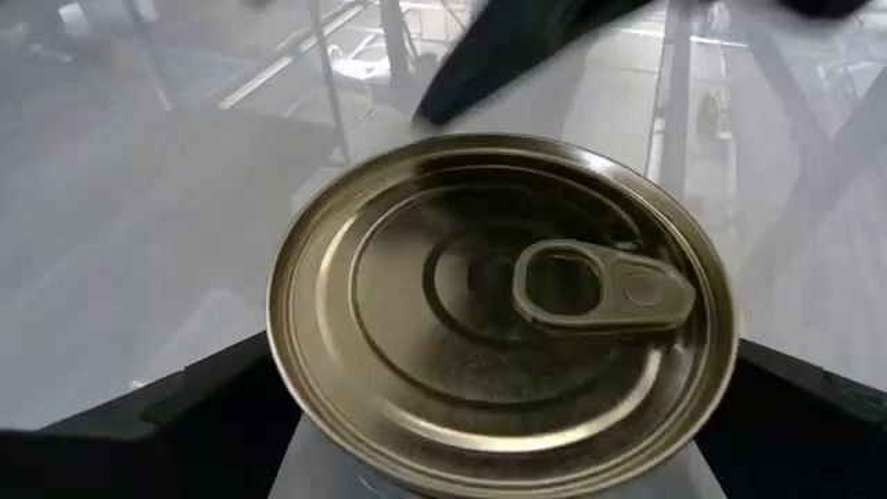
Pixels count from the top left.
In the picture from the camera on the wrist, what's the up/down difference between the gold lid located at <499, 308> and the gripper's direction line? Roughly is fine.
Up by 16 mm.
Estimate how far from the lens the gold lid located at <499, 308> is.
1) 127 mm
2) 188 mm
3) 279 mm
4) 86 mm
4)
